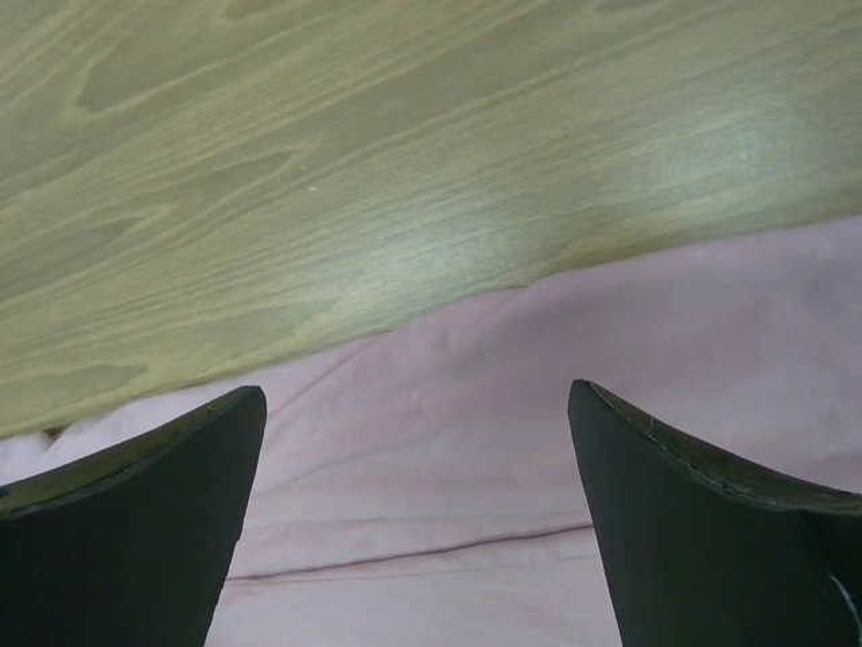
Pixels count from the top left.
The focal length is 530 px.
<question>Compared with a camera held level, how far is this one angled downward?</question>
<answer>68°.</answer>
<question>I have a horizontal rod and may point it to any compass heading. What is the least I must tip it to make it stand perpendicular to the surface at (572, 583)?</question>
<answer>90°.</answer>
